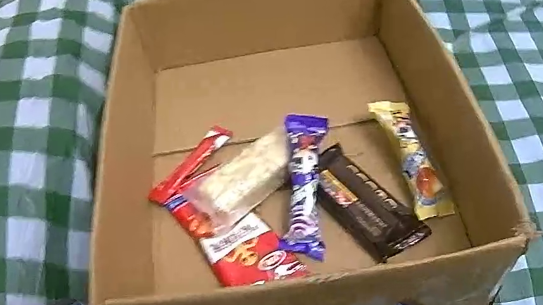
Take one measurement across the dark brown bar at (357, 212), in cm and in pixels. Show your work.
True span ~ 4.8 cm
Endpoints: (343, 228), (382, 186)
Span in pixels = sqrt((382 - 343)**2 + (228 - 186)**2) = 57 px
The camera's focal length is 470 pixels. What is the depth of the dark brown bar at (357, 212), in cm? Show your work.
Distance from the camera = focal length * true span / span in pixels = 470 * 4.8 / 57 = 39.6 cm
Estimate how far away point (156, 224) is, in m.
0.412
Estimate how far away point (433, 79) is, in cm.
37.6
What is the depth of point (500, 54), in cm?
49.8
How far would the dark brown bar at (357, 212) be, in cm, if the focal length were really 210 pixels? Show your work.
Distance from the camera = focal length * true span / span in pixels = 210 * 4.8 / 57 = 17.7 cm
